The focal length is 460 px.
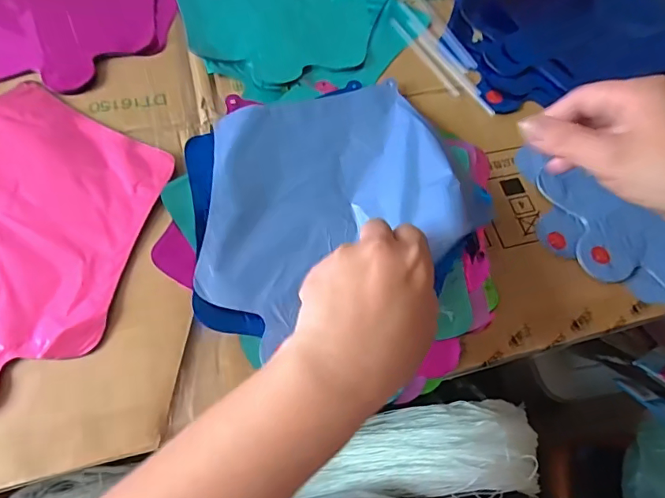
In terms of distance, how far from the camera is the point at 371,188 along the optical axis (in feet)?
1.207

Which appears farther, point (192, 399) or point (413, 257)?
point (192, 399)

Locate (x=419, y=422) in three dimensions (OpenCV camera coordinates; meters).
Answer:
(0.094, 0.189, 0.499)

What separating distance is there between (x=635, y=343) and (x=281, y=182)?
623mm

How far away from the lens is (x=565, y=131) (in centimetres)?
27.3

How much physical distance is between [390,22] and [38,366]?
0.438 metres

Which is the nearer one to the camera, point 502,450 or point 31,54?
point 31,54

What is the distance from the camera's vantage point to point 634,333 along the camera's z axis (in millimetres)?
693

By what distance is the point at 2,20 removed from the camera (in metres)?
0.436

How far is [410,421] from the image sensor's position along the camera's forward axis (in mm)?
508

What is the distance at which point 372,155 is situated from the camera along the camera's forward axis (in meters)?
0.385

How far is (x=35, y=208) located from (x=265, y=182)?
174 millimetres

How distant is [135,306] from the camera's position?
0.317 m

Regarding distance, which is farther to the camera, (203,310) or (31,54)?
(31,54)

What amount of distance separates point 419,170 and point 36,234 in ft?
0.954

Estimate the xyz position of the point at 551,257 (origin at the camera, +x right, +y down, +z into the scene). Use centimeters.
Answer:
(17.3, 0.7, 36.5)

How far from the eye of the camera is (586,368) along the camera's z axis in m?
0.707

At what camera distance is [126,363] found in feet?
0.980

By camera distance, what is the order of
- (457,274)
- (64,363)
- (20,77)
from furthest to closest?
1. (20,77)
2. (457,274)
3. (64,363)

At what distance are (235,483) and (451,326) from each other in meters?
0.190

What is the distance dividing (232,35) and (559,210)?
0.342 m

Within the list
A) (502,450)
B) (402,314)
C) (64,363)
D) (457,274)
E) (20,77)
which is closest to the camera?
(402,314)

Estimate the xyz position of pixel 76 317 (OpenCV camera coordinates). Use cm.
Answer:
(-17.2, 4.6, 30.8)
